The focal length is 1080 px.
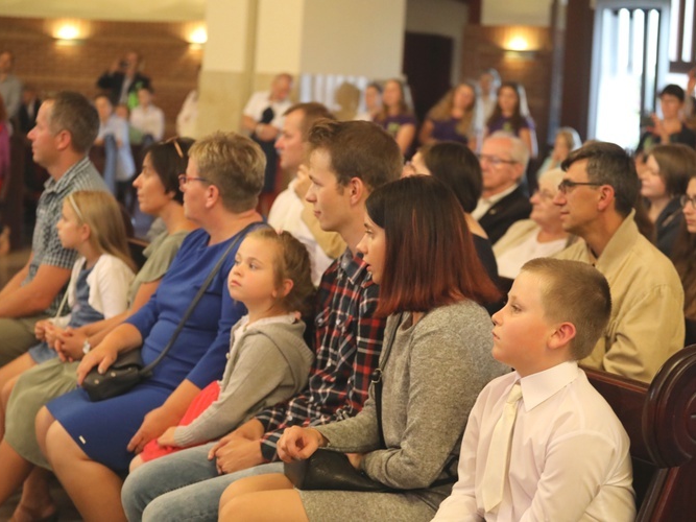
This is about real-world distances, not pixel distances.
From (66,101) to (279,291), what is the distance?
1.72m

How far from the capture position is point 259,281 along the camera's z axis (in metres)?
3.09

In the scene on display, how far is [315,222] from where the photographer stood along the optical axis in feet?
13.9

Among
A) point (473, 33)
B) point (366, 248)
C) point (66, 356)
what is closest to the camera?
point (366, 248)

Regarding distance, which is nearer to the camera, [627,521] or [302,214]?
[627,521]

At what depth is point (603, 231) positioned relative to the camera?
3308 millimetres

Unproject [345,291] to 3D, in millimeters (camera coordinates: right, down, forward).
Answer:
(-6, 84, 2943)

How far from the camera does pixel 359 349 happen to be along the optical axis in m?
2.75

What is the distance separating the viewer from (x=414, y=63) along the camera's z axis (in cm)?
1787

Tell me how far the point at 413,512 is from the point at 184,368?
1.30 metres

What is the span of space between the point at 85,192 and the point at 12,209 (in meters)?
5.88

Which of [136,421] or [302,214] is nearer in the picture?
[136,421]

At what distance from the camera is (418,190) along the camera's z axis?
2484 millimetres

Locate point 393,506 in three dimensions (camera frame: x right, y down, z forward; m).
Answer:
(0.10, 0.55, 2.43)

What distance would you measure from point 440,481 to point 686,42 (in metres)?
10.5

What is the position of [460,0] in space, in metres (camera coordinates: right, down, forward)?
(1.87, -4.33, 17.89)

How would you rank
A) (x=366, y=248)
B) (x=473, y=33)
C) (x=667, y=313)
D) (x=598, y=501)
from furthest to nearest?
(x=473, y=33) → (x=667, y=313) → (x=366, y=248) → (x=598, y=501)

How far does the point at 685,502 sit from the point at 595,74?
12679 millimetres

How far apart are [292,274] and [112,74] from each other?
11718mm

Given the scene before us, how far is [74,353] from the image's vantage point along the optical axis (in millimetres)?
3842

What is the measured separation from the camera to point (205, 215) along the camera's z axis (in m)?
3.48

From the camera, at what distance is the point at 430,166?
4031 mm

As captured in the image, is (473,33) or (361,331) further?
(473,33)
